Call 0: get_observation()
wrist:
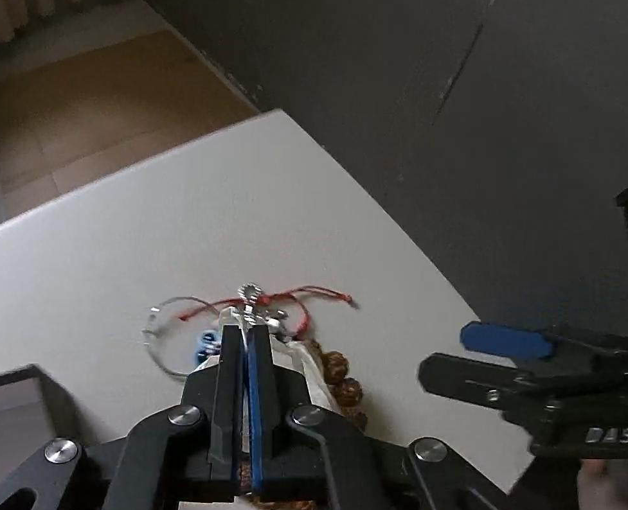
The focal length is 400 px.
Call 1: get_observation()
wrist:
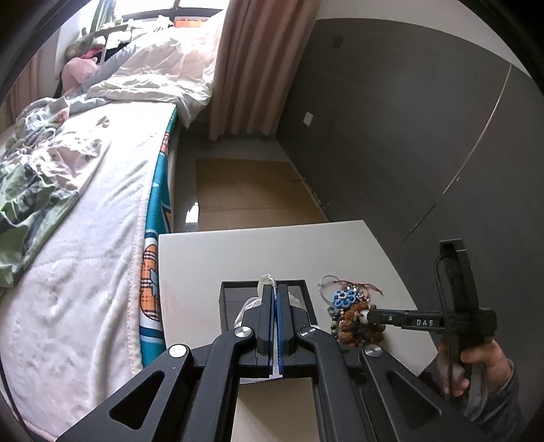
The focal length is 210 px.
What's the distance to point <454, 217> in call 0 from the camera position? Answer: It's about 69.3cm away.
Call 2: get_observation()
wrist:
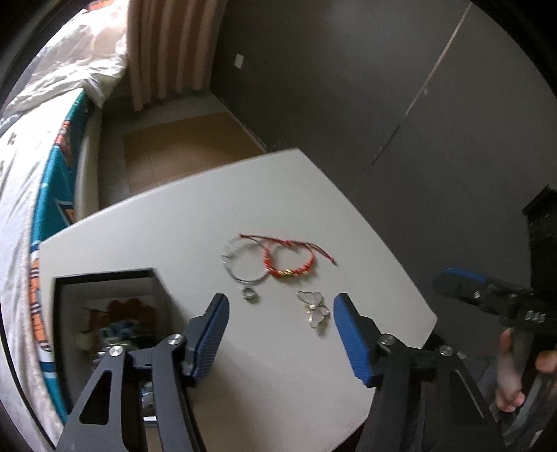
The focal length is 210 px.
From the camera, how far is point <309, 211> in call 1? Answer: Its depth is about 117.3cm.
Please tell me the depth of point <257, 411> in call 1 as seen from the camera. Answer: Looks like 18.2cm.
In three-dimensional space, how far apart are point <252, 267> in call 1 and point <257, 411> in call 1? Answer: Around 20.9cm, point to point.
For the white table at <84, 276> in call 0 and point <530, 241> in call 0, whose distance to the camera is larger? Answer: It's point <530, 241> in call 0.
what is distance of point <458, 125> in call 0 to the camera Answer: Roughly 60.5cm from the viewpoint.
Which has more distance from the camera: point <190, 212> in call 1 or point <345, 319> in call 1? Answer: The more distant is point <190, 212> in call 1.
